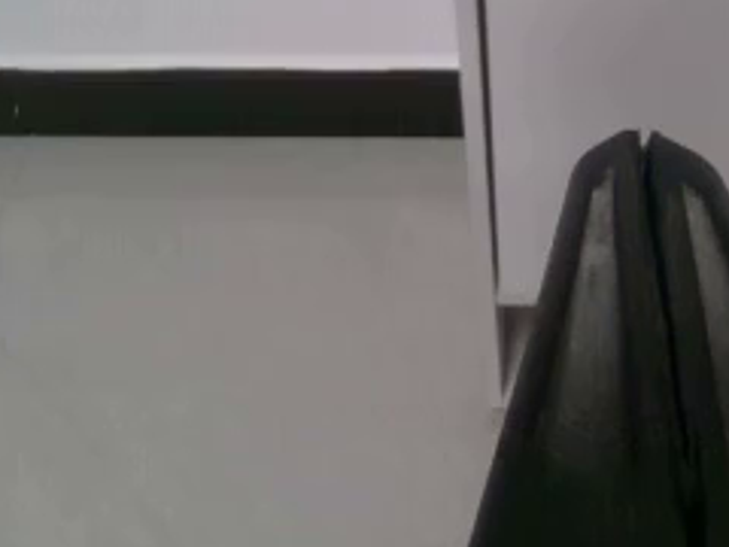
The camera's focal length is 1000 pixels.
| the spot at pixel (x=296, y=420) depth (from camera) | 63.2 cm |
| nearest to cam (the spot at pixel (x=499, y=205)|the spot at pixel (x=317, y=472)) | the spot at pixel (x=499, y=205) |
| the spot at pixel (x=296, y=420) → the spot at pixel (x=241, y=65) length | 25.1 cm |
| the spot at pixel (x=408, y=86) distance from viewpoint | 69.6 cm |
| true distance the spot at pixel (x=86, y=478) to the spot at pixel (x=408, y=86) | 32.0 cm |
